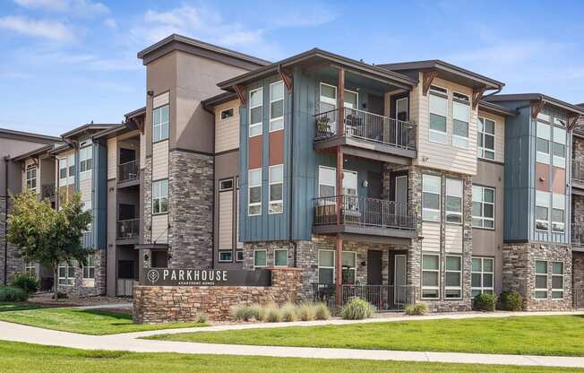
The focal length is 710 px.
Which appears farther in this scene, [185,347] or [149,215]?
[149,215]

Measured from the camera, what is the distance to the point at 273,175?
27.3m

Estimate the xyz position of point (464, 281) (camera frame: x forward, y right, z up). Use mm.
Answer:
(30453, 7371, -4040)

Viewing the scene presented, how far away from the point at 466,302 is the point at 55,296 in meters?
19.0

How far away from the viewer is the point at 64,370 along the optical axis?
1183 centimetres

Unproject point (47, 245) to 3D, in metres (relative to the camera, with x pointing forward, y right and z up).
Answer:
(31.80, -10.93, -2.62)

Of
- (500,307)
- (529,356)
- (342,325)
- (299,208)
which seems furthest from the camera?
(500,307)

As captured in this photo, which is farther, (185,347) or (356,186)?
(356,186)

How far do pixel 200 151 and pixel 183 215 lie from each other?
298 centimetres

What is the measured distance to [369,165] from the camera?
29047 mm

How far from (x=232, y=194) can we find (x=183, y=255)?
3390 mm

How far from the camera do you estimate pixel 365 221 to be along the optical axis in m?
26.9

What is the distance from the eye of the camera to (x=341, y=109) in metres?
25.9

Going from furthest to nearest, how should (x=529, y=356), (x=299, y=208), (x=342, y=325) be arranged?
(x=299, y=208), (x=342, y=325), (x=529, y=356)

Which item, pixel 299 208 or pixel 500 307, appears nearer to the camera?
pixel 299 208

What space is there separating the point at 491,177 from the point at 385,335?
17.0 metres

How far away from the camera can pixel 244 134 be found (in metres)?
29.0

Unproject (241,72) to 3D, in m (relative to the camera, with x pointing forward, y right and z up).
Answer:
(33.88, -2.41, 5.43)

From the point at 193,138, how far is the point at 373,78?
8.92 m

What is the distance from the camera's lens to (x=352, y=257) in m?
28.0

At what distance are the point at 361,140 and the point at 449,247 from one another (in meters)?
6.88

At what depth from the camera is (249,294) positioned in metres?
24.2

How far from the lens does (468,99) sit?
30.9 metres
